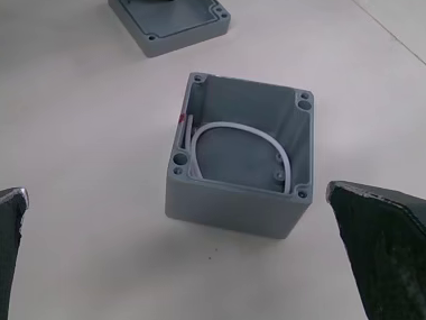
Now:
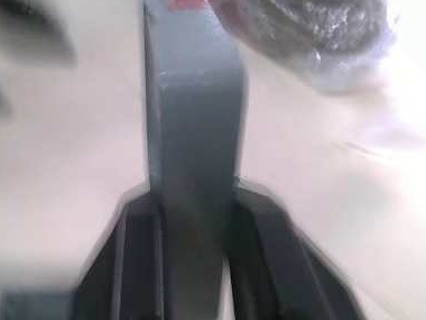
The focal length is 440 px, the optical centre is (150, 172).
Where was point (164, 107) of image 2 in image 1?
moved
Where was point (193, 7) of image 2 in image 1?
out of view
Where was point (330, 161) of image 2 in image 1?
out of view
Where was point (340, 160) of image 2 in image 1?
out of view
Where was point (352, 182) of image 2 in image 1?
out of view
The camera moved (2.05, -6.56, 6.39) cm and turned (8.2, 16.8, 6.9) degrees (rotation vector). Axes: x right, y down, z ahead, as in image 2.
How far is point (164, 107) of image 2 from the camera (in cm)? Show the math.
In image 1: it moved, so can't triangulate
Depth: about 7.3 cm
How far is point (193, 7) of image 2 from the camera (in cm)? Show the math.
In image 1: out of view, so can't triangulate
Depth: about 10.5 cm
